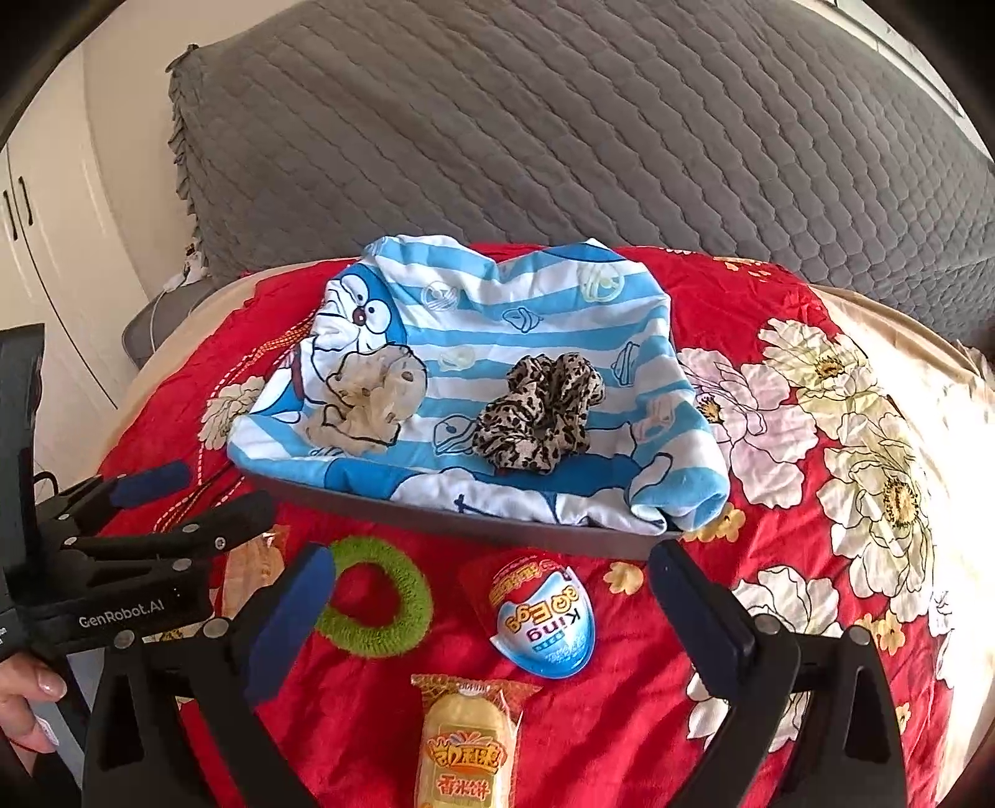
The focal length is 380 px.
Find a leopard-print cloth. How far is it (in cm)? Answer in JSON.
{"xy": [536, 424], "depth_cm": 24.6}
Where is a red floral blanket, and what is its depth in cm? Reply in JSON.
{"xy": [785, 554], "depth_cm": 16.8}
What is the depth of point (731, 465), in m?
0.220
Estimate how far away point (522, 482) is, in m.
0.235
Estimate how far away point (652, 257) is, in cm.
40.5
